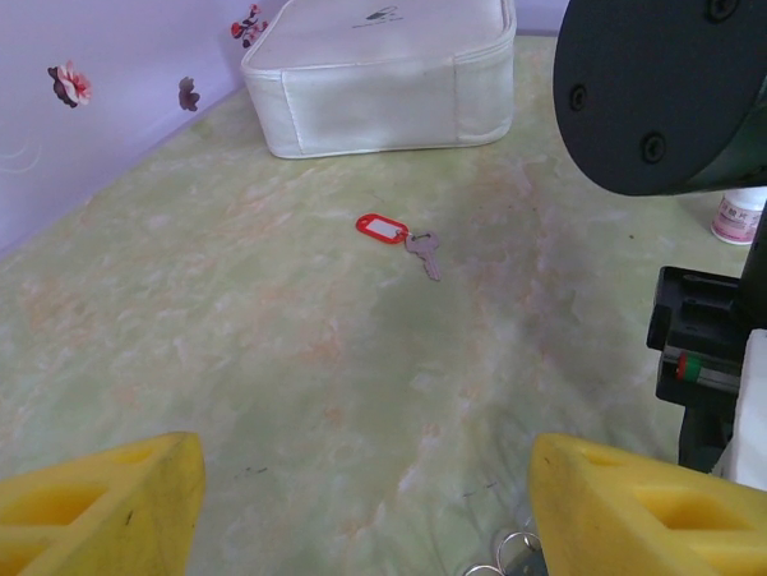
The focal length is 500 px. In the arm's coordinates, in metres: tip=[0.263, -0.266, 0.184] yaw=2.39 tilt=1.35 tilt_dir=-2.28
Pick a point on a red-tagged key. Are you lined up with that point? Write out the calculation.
Red-tagged key: pixel (400, 234)
Spot straight below the gripper: below the image
Error right in the image ≈ -0.004 m
Error up in the image ≈ 0.262 m
Image right, in the arm's axes = (cos(yaw), sin(yaw)) = (cos(2.39), sin(2.39)) = (-0.731, 0.683)
Image up, in the arm's axes = (-sin(yaw), cos(yaw)) = (-0.683, -0.731)
Move = error right × image right + error up × image up = -0.004 × (-0.731, 0.683) + 0.262 × (-0.683, -0.731) = (-0.176, -0.194) m
Target = tip + move = (0.263, -0.266) + (-0.176, -0.194) = (0.087, -0.460) m
Distance to move = √((-0.176)² + (-0.194)²) = 0.262 m
Lined up (within 0.02 m)? 0.262 ≥ 0.02, so no
